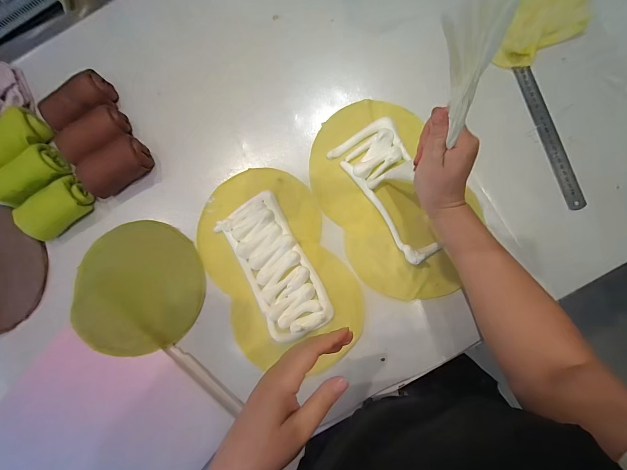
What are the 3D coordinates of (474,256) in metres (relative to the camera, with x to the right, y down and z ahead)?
(0.181, 0.024, 0.344)

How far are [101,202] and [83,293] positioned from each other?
0.499 ft

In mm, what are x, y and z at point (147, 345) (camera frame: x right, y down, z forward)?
(-250, 166, 463)

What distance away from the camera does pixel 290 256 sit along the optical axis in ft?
1.546

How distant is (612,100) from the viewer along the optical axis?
46.6 cm

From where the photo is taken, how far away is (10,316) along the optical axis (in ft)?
1.733

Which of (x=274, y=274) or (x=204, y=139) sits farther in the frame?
(x=204, y=139)

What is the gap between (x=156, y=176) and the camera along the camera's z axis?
1.690ft

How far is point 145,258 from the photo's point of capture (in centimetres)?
48.0

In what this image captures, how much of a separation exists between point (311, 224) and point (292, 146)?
141 mm

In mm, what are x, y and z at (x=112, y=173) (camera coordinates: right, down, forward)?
(-303, -93, 463)

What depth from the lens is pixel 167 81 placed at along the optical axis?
53.2 cm

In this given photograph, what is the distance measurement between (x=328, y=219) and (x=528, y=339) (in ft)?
0.942

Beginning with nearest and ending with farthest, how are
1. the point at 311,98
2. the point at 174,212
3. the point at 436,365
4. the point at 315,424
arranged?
1. the point at 315,424
2. the point at 436,365
3. the point at 174,212
4. the point at 311,98

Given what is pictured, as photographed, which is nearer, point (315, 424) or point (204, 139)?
point (315, 424)

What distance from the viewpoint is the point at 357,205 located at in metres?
0.475

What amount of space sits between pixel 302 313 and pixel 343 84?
1.384ft

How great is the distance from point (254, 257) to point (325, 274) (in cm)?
11.3

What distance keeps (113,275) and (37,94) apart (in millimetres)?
389

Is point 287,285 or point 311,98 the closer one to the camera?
point 287,285

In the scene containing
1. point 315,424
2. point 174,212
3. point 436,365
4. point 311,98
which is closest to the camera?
point 315,424

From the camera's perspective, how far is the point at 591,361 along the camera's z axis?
0.289 m

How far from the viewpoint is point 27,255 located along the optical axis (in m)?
0.564
